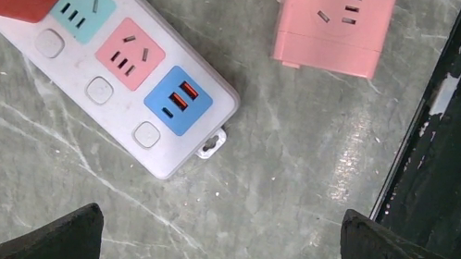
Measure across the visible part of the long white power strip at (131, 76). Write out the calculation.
Real size ~ 13.9 cm
Endpoints: (58, 3), (210, 155)
Apparent size = sqrt((210 - 58)**2 + (155 - 3)**2) = 215 px
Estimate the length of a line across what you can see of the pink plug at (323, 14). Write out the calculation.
Real size ~ 5.9 cm
Endpoints: (283, 4), (386, 30)
Apparent size = sqrt((386 - 283)**2 + (30 - 4)**2) = 106 px
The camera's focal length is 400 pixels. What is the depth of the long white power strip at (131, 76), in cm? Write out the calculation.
Depth = focal length * real size / apparent size = 400 * 13.9 / 215 = 25.9 cm
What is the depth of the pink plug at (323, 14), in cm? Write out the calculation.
Depth = focal length * real size / apparent size = 400 * 5.9 / 106 = 22.3 cm
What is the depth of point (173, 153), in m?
0.270
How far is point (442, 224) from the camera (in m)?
0.307
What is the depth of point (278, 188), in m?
0.307
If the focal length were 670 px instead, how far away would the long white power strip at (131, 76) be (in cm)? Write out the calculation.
Depth = focal length * real size / apparent size = 670 * 13.9 / 215 = 43.3 cm
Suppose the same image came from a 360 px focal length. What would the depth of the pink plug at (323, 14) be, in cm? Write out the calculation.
Depth = focal length * real size / apparent size = 360 * 5.9 / 106 = 20.0 cm
